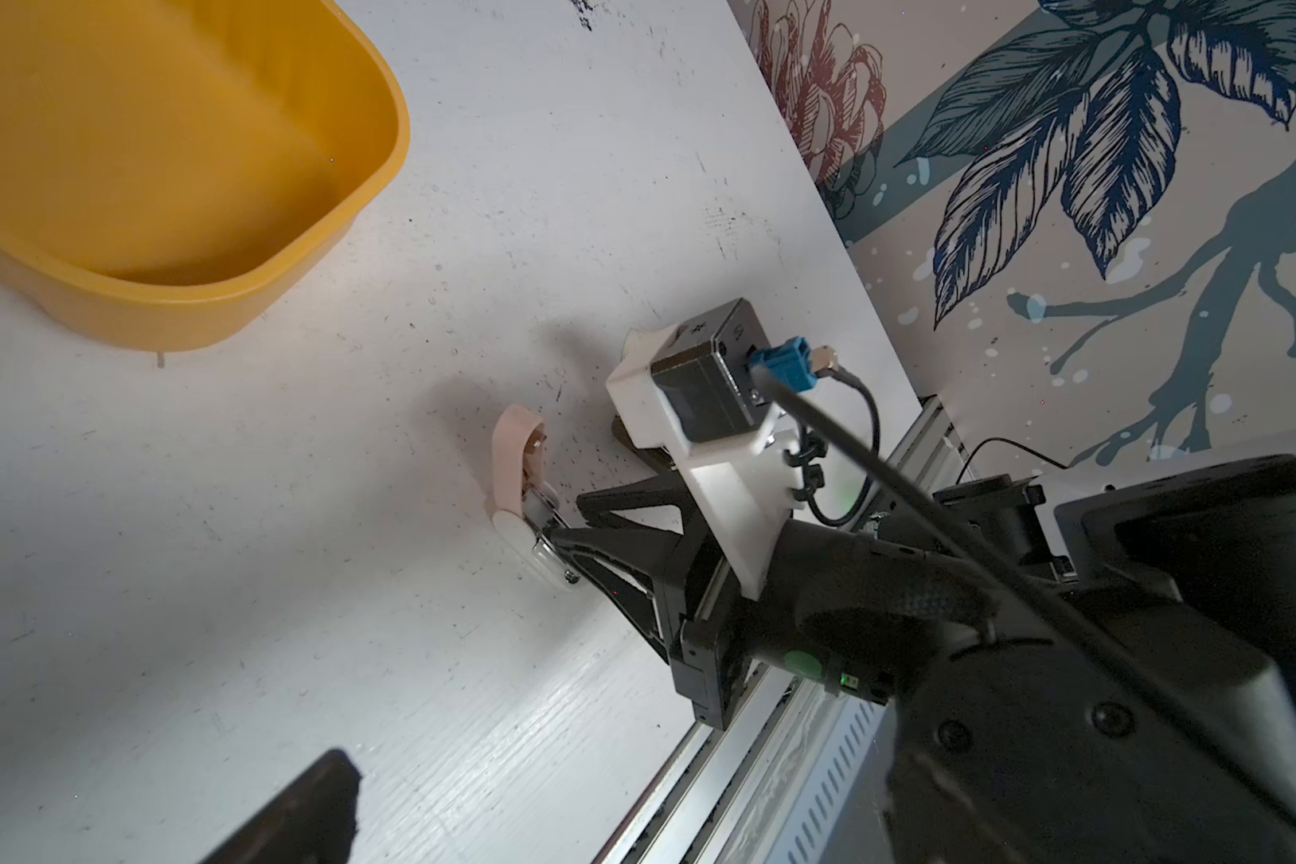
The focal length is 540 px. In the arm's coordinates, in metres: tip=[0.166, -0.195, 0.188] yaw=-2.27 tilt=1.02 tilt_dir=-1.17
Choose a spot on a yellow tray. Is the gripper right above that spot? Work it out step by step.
Yellow tray: pixel (143, 150)
Where the gripper would land: (363, 737)
Gap right in the picture ≈ -0.128 m
Gap up in the picture ≈ 0.219 m
Picture right, in the arm's axes = (cos(yaw), sin(yaw)) = (cos(-2.27), sin(-2.27)) = (-0.644, -0.765)
Picture up, in the arm's axes = (-sin(yaw), cos(yaw)) = (0.765, -0.644)
Move = gap right * picture right + gap up * picture up = -0.128 * (-0.644, -0.765) + 0.219 * (0.765, -0.644) = (0.250, -0.043) m
Goal = tip + move = (0.166, -0.195) + (0.250, -0.043) = (0.416, -0.238) m
Distance to move = sqrt(0.250^2 + (-0.043)^2) = 0.254 m
Lined up (within 0.02 m)? 0.254 >= 0.02, so no
